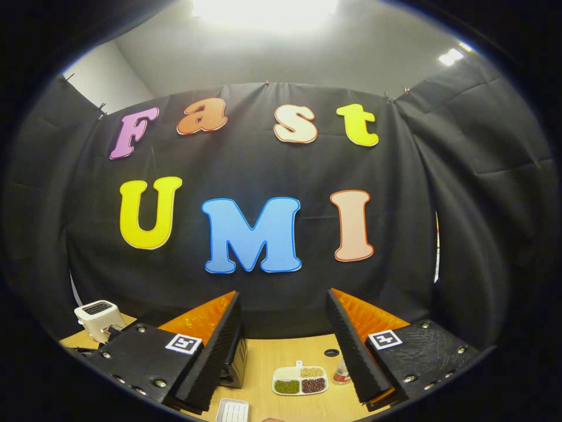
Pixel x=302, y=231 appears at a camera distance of 63.9 cm.
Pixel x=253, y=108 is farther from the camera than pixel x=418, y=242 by 10.6 cm.
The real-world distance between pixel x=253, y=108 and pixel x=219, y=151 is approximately 28.5 cm.
